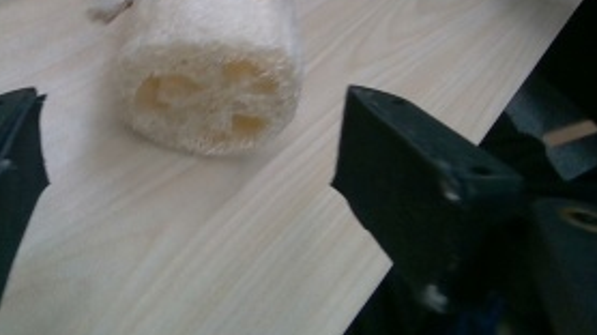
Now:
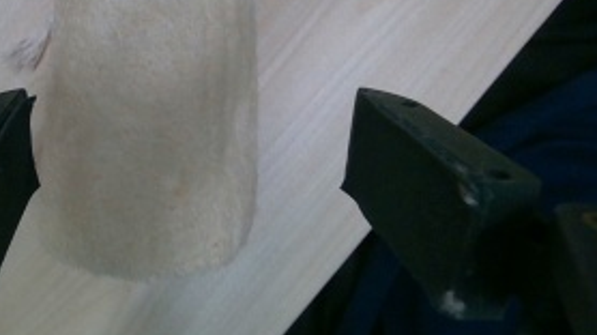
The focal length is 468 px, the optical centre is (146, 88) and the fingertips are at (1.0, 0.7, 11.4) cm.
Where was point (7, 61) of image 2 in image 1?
[87, 12]
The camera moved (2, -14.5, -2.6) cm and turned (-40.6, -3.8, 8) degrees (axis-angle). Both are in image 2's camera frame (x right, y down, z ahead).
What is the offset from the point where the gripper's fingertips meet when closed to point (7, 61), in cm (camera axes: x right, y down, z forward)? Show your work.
Same point in image 1: (87, 12)
Lens distortion: small
Corrected for the turn = (87, 12) rotated by (40.6, 3.8, -8) degrees = (51, -446)
Parallax in y = -446 - 61 = -507 px
Pixels from centre = -446 - 88 = -534 px
Depth = (focal length * move down - pixels from centre * move ahead) / parallax = (468 * (-14.5) - (-534) * (-2.6)) / (-507) = (-6786 - 1388.4) / (-507) = -8174.4 / (-507) = 16.1 cm
Right of the camera = (x - centre x) * depth / focal length = (7 - 146) * 16.1 / 468 = -4.8 cm
Down from the camera = (y - centre y) * depth / focal length = (61 - 88) * 16.1 / 468 = -0.9 cm
Offset = (right, down, depth) - fingertips = (-4.8, -0.9, 16.1) - (1.0, 0.7, 11.4) = (-5.8, -1.6, 4.7) cm
Would the fingertips close on that exact spot? no
